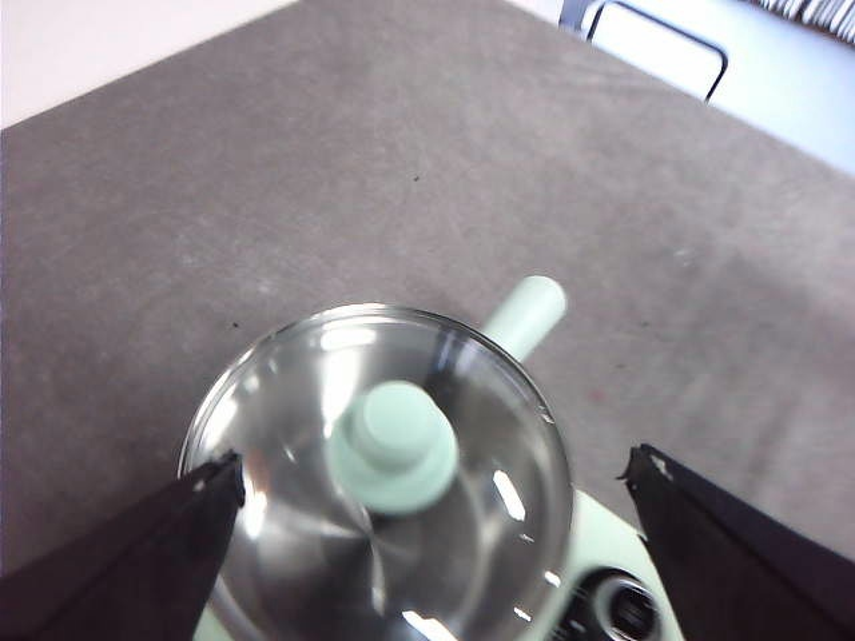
In its own frame, the gripper should go toward the lid at (386, 468) by 0.019 meters to the left and 0.054 meters down.
Measured along the approach axis, the fingertips are short of the lid at (386, 468) by 0.079 meters.
